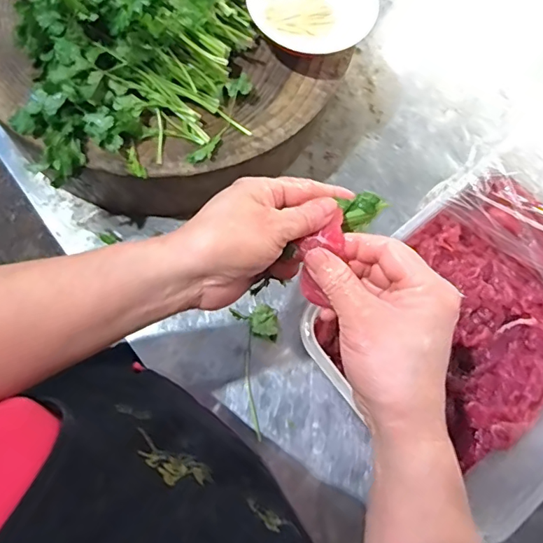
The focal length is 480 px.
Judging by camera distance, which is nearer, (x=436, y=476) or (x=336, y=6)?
(x=436, y=476)

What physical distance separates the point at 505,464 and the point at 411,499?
20.1 centimetres

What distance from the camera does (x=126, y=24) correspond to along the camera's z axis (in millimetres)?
374

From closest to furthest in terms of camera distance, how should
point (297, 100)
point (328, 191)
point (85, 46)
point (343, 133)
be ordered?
1. point (328, 191)
2. point (85, 46)
3. point (297, 100)
4. point (343, 133)

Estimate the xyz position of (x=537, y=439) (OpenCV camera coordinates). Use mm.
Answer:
(218, 136, 445)

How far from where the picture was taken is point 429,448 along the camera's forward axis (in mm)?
278

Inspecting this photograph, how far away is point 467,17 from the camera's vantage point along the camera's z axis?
2.083 ft

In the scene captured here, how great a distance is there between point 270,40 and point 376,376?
0.345m

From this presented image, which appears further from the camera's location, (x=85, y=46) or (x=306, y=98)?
(x=306, y=98)

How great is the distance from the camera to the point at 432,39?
0.620 m

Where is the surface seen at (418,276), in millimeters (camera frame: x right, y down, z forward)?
(83, 0, 289)

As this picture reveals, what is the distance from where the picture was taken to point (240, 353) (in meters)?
0.499

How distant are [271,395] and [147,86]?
319 millimetres

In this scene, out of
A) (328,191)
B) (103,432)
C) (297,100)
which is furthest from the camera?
(297,100)

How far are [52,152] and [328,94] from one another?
0.869 feet

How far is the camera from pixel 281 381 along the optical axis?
499 millimetres

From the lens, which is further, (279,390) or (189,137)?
(279,390)

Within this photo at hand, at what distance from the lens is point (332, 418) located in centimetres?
50.0

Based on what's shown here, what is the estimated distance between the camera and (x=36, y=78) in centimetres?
41.3

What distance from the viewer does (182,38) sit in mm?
397

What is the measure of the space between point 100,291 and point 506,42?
0.633 metres

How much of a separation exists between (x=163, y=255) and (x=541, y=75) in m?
0.594

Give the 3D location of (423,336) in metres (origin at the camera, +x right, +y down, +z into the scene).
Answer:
(0.081, 0.033, 0.278)
